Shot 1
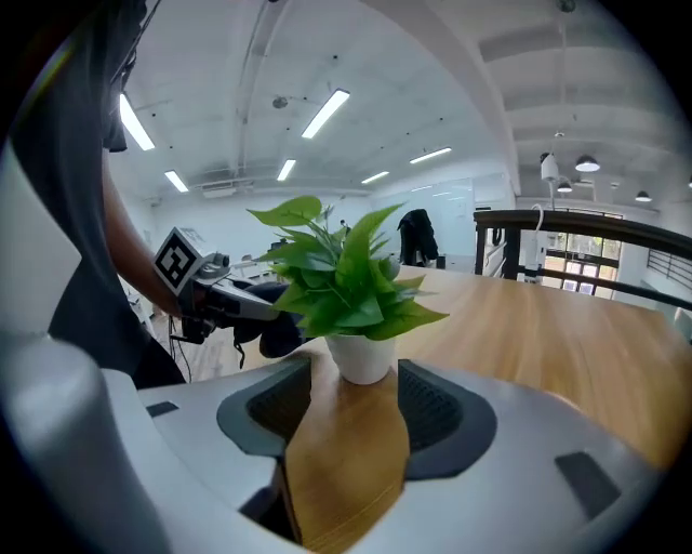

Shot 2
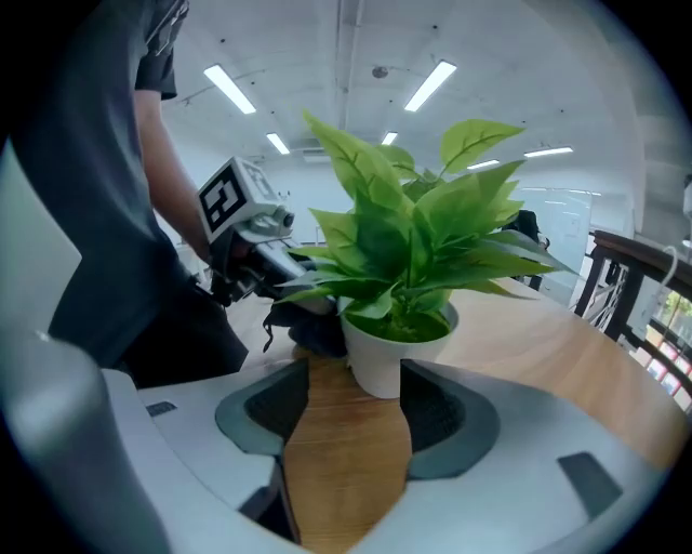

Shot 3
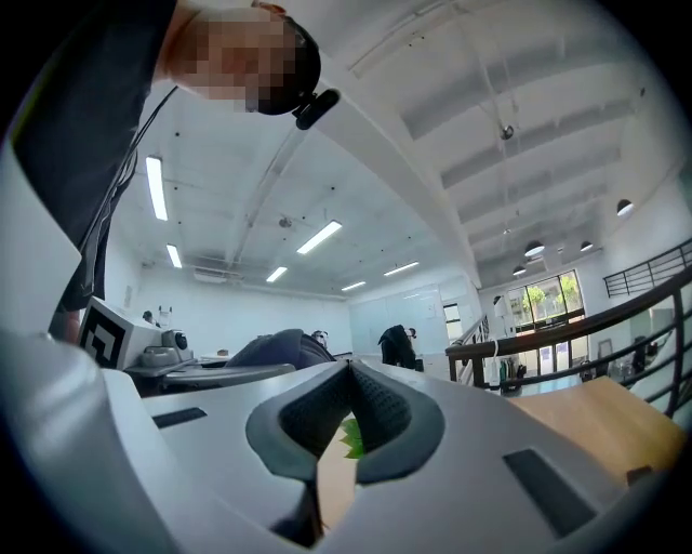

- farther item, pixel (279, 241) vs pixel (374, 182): Pixel (279, 241).
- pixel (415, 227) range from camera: 4.1 m.
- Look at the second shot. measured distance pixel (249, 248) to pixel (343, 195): 5.2 m.
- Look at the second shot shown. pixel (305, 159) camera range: 4.2 m.
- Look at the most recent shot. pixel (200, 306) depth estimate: 3.6 m.
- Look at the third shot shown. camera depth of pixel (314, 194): 2.8 m.
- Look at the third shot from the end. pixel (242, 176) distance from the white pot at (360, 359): 5.4 m.
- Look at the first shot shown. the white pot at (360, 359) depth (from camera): 0.2 m.
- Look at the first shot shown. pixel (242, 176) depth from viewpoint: 3.6 m.
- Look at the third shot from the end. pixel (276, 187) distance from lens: 4.4 m.
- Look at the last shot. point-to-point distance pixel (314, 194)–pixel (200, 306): 4.3 m.
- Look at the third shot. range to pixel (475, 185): 2.6 m.
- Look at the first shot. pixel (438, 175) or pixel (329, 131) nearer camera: Pixel (329, 131).
